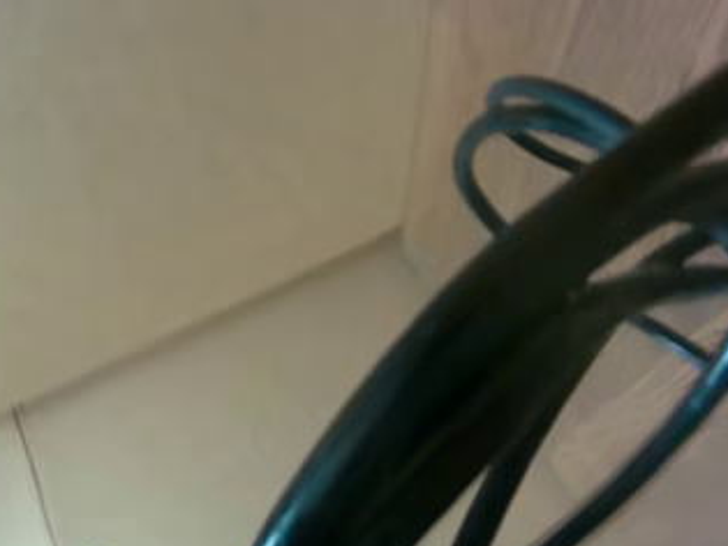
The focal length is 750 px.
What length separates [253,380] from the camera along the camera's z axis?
3.650 feet

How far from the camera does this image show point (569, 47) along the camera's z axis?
59.7 centimetres

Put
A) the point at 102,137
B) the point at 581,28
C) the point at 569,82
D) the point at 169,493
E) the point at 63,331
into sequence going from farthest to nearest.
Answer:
the point at 169,493 → the point at 63,331 → the point at 102,137 → the point at 569,82 → the point at 581,28

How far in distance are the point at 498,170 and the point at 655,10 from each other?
0.938 feet

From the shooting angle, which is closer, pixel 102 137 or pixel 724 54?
pixel 724 54

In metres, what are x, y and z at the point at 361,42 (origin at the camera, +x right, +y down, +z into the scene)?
(-0.006, -0.219, 0.745)

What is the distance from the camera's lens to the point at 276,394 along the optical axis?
43.46 inches

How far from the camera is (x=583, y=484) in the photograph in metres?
0.964

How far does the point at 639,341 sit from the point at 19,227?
57.9 centimetres

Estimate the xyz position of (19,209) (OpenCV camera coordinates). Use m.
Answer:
(-0.325, -0.062, 0.670)

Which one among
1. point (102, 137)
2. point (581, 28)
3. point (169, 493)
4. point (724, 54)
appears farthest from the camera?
point (169, 493)

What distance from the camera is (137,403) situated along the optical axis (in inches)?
43.33

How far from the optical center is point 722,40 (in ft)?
1.567

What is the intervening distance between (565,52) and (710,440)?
342mm

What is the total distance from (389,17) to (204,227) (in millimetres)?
309

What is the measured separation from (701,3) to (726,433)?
34.6cm

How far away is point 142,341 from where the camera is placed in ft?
3.371

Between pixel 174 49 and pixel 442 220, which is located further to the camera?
pixel 442 220

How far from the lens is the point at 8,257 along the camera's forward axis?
0.720 meters

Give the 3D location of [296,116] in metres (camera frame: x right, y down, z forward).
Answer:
(-0.072, -0.160, 0.788)

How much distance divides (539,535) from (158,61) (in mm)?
762

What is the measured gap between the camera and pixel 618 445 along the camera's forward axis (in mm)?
831
